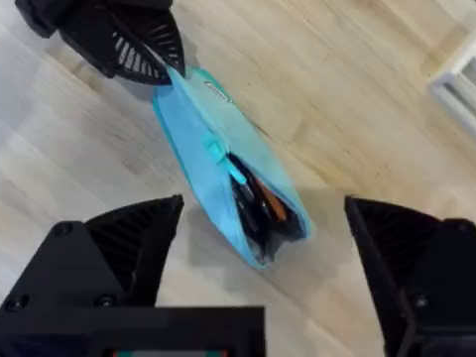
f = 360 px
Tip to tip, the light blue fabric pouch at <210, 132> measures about 0.203 metres.
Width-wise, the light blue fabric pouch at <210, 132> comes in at 0.091 metres.
